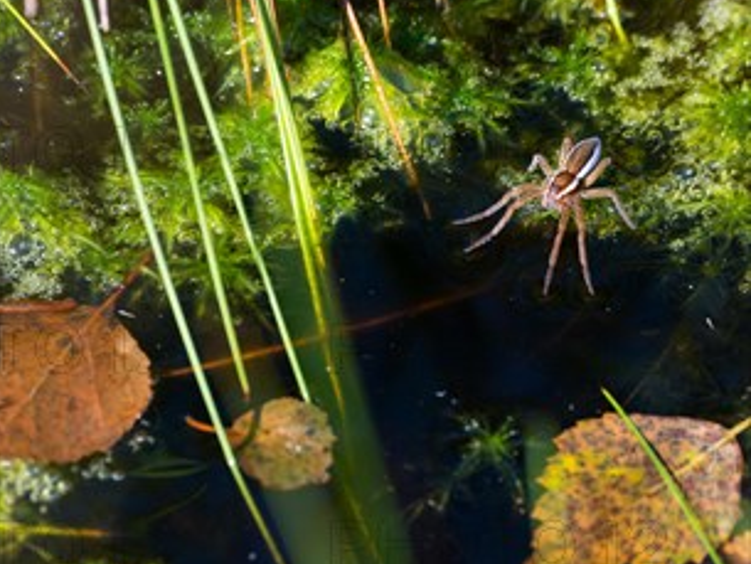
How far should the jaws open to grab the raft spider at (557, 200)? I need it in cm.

approx. 2.9 centimeters

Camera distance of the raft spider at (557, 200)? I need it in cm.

approx. 36.3 centimeters

